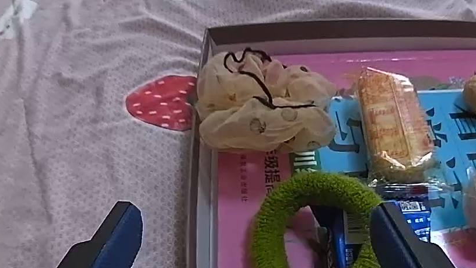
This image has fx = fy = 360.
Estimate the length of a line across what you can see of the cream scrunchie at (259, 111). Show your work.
Physical size ≈ 8.1 cm
Edge pixels: (195, 98), (331, 101)
Size in pixels = √((331 - 195)² + (101 - 98)²) = 136 px
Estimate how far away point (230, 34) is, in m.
0.28
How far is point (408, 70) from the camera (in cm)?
27.9
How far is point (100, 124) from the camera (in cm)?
25.4
